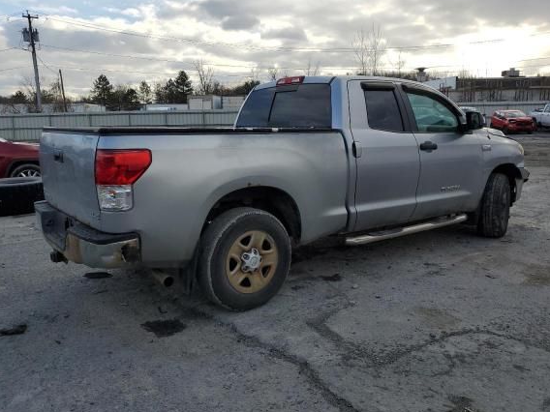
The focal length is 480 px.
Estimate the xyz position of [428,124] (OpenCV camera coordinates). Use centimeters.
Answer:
(160, -85, 495)

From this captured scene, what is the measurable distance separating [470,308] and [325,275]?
134 centimetres

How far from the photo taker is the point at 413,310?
369 cm

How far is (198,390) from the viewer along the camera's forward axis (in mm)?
2664

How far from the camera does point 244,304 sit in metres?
3.64

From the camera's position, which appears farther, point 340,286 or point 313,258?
point 313,258

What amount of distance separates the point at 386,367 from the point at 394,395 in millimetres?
282

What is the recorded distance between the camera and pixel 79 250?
3182 mm

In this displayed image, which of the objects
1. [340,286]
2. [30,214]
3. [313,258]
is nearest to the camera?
[340,286]

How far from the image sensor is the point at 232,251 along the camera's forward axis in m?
3.53

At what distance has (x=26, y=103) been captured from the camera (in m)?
76.3

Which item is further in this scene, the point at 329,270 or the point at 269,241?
the point at 329,270

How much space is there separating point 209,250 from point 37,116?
2960 cm

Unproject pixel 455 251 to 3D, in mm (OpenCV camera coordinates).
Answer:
(2008, 511, 5284)

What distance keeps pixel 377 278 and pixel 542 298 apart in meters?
1.36

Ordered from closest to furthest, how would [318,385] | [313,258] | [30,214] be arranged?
[318,385] → [313,258] → [30,214]

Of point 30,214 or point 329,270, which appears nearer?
point 329,270

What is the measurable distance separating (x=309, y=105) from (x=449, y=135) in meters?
1.65

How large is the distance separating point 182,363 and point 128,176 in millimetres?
1215

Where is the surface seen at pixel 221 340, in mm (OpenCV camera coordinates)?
(-366, 919, 3247)

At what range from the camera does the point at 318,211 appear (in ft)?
13.1

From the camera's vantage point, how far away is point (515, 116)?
29.5 m

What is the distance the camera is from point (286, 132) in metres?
3.73
